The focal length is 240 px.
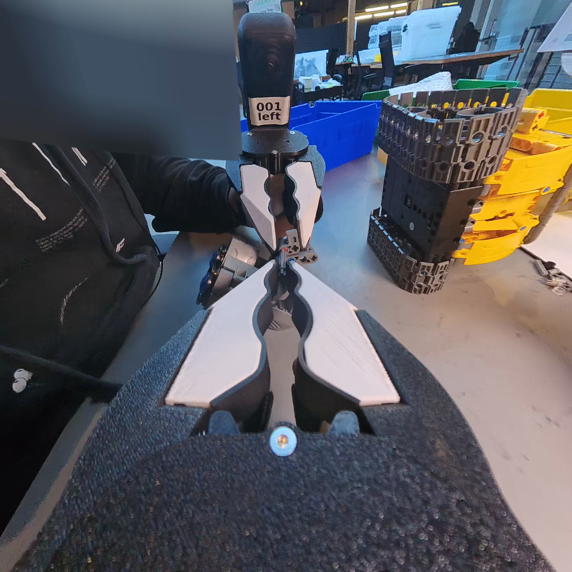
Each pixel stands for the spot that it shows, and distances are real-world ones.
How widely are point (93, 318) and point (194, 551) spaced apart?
239 mm

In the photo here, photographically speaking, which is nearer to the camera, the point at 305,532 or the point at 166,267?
the point at 305,532

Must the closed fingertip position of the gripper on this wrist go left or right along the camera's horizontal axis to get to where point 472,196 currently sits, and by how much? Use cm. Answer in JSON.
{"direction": "right", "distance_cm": 13.7}

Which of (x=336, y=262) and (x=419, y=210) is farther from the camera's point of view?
(x=336, y=262)

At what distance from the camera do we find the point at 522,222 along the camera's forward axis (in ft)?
0.661

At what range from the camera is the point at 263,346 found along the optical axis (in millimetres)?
79

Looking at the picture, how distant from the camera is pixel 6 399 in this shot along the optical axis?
5.98 inches

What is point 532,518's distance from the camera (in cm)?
12.1

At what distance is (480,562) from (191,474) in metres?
0.050

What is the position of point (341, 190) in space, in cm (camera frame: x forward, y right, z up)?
(45.2, 10.4, 18.0)

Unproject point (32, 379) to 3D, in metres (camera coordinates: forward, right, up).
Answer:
(0.162, -0.171, -0.063)

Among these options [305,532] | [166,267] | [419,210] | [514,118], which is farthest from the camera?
[166,267]

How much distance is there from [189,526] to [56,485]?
0.193 meters

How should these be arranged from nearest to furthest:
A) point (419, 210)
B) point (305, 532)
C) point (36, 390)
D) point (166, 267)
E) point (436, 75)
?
point (305, 532), point (36, 390), point (419, 210), point (166, 267), point (436, 75)

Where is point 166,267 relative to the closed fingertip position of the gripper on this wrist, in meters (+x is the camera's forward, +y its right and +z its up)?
(0.171, -0.161, 0.011)

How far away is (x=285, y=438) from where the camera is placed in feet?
0.173

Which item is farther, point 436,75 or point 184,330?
point 436,75

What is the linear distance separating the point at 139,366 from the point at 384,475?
0.226 m

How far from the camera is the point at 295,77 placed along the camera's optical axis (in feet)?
7.808

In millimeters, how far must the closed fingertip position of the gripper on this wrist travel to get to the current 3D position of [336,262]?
155

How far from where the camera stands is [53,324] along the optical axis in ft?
0.602

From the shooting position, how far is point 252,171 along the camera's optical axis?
21.8 cm

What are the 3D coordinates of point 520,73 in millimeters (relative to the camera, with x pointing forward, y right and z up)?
(3898, 3815, 3447)

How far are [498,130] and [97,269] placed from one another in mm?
322

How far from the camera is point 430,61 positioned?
2.492 m

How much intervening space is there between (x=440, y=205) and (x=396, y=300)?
93mm

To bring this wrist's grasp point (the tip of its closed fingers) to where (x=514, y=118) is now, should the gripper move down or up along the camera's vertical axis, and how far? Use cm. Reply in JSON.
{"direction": "up", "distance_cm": 8.5}
